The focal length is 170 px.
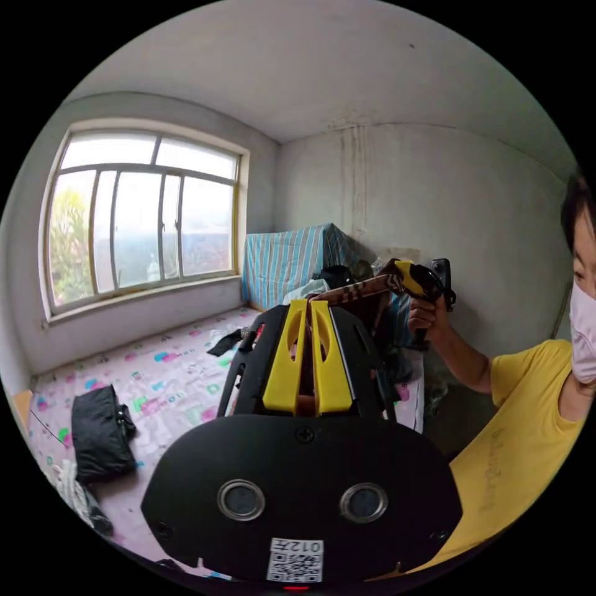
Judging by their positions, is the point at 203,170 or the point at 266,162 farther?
the point at 266,162

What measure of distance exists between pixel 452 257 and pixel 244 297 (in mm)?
2765

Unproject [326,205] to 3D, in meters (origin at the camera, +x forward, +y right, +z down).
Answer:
(2.175, 0.363, -1.353)

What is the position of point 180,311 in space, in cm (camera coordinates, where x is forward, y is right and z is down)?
(182.0, -144.8, 9.1)

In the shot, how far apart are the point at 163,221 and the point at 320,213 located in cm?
206.2

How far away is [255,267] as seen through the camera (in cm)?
224.3

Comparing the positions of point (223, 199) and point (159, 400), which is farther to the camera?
point (223, 199)

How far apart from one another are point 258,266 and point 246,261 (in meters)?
0.29

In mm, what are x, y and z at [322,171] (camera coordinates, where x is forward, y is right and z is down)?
(2080, 317, -1914)

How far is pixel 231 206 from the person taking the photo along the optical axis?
2.30 metres

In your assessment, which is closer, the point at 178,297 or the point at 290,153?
the point at 178,297

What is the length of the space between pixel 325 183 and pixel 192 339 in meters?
2.59

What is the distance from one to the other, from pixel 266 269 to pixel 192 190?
4.872 feet

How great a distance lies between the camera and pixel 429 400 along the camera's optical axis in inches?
54.61

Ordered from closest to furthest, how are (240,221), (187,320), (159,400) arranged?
(159,400) → (187,320) → (240,221)

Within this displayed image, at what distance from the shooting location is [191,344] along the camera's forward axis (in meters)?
1.49

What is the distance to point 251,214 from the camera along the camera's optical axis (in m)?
2.39

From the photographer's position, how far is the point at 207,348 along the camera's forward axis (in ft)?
4.78

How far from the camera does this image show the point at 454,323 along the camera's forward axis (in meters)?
1.56

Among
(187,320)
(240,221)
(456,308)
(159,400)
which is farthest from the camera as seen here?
(240,221)

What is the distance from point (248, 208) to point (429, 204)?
7.921 ft

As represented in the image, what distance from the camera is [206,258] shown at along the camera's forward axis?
2.21 m

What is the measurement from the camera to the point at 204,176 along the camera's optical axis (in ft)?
5.91
